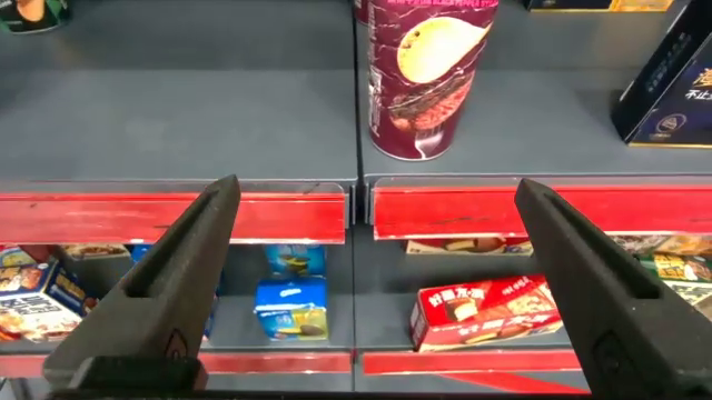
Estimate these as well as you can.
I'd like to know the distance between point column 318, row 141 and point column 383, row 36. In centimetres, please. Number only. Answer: 10.1
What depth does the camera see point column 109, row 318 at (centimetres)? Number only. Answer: 7.0
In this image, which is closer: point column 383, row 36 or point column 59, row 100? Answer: point column 383, row 36
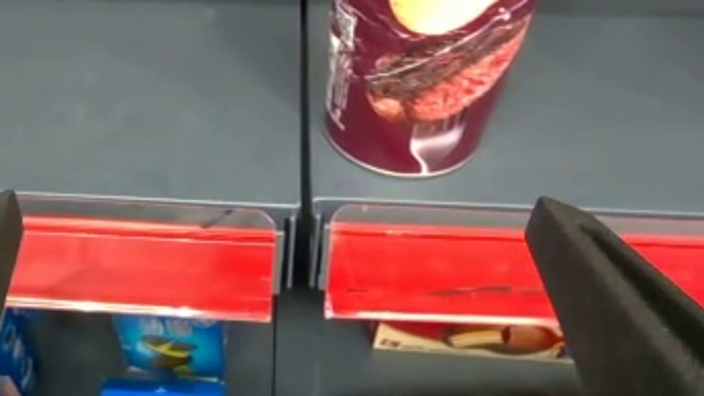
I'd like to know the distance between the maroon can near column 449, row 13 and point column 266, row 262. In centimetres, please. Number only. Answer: 10.9
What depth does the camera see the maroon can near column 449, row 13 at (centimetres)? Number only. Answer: 22.3
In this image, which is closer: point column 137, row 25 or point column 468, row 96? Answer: point column 468, row 96
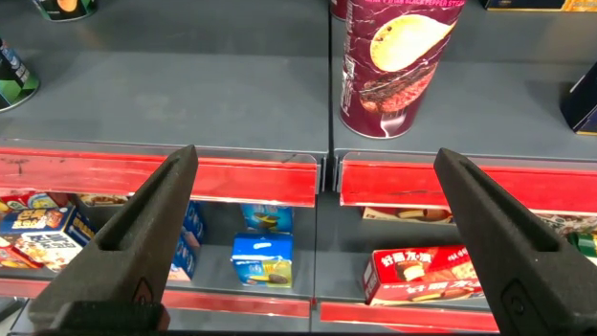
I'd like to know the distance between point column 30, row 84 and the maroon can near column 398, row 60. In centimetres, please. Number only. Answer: 35.1
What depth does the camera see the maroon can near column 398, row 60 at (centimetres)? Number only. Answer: 20.8
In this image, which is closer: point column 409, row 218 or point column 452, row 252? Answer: point column 452, row 252
